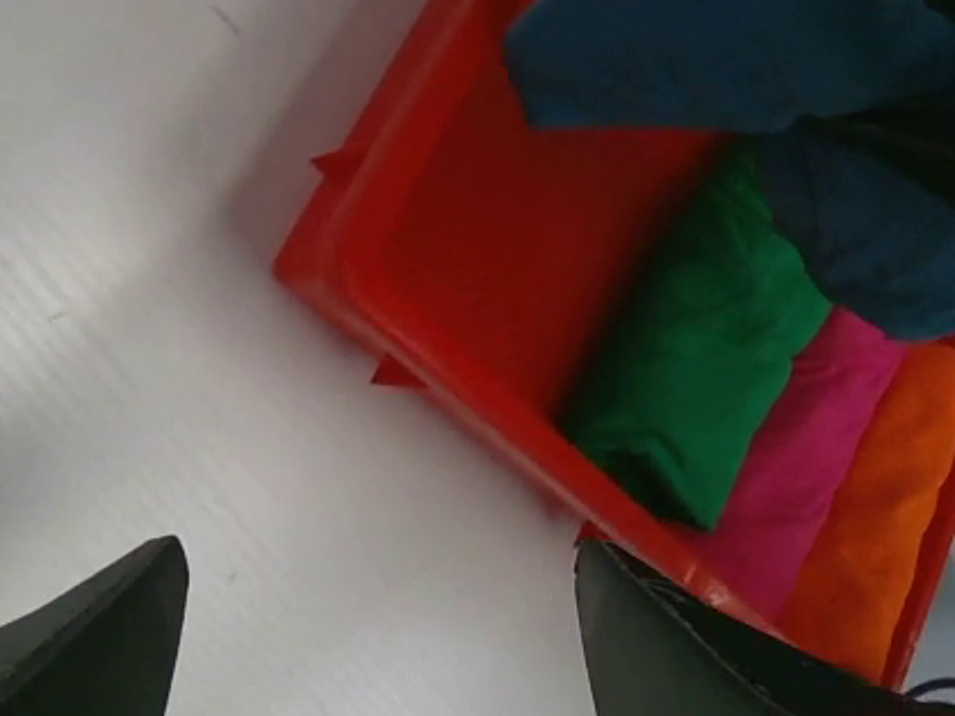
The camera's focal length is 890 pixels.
(1) How far forward of the tool tip is the pink t-shirt at x=803, y=466, along the tool axis?
Solution: Close to 8.1 in.
(2) What side-to-side motion aligns the claw with the pink t-shirt at x=803, y=466?
Solution: Best guess: 8.6 in right.
